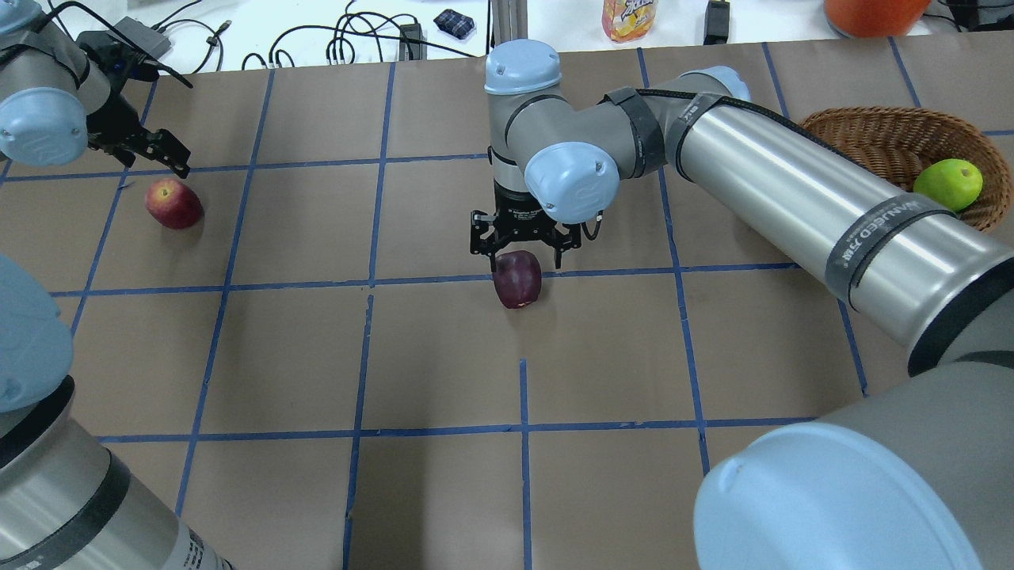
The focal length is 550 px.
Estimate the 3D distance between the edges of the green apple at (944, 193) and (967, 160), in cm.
5.8
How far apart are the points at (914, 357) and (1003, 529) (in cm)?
13.8
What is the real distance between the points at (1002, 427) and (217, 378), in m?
0.896
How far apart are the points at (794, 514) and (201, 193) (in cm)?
103.5
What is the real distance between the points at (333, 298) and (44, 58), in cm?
45.5
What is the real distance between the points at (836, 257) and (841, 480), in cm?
19.2
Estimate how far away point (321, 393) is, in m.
0.826
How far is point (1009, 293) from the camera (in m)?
0.264
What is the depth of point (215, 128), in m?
1.047
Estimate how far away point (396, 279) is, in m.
0.900
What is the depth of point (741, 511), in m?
0.223
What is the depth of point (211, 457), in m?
0.795
